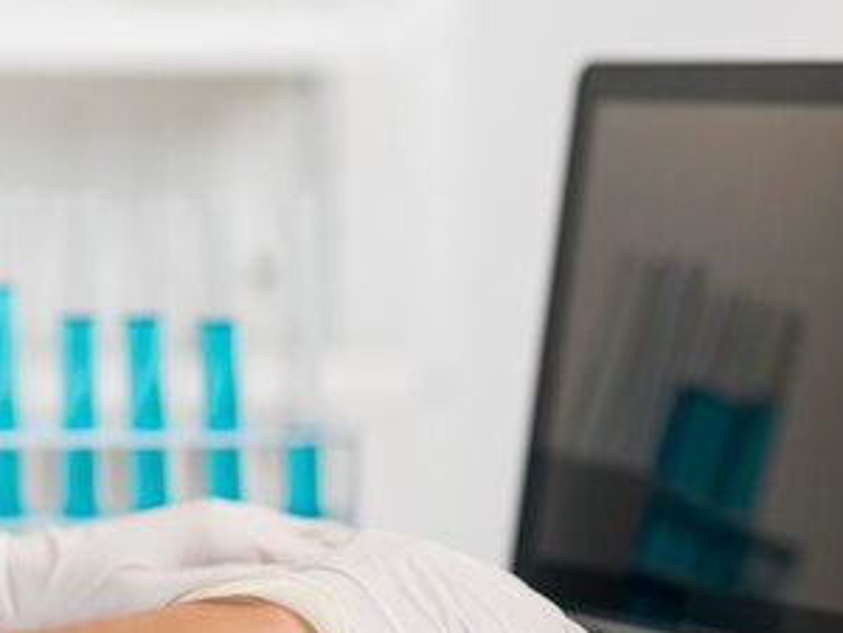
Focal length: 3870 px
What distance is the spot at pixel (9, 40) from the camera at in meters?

2.74 metres, roughly.

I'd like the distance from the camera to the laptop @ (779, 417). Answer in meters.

Estimated at 1.66 metres.

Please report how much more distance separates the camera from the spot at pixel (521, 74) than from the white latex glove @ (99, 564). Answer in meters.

Close to 1.27 metres.

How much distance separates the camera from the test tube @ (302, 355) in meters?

Close to 2.13 metres.

